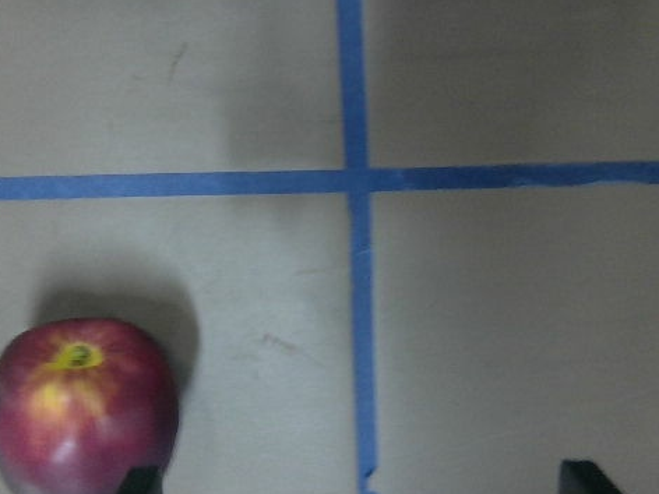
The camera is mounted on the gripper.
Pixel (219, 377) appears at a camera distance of 284mm.
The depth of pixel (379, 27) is 239mm.
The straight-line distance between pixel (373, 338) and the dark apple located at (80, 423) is 122mm.
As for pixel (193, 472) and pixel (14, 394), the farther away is pixel (193, 472).
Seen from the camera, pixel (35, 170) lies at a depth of 252mm.
